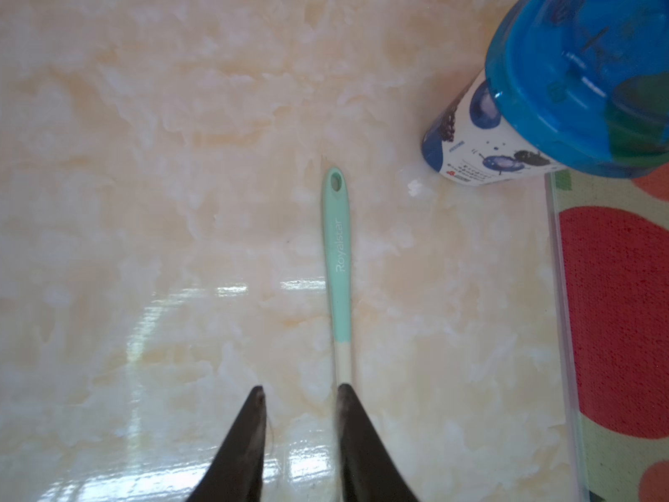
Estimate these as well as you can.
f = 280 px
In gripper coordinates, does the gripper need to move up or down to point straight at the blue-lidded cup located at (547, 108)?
up
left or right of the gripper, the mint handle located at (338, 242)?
right
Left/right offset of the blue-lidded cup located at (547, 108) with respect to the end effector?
right 11.0 cm
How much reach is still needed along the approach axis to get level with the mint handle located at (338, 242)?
about 12.2 cm
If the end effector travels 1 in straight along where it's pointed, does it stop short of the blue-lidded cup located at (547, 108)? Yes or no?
yes
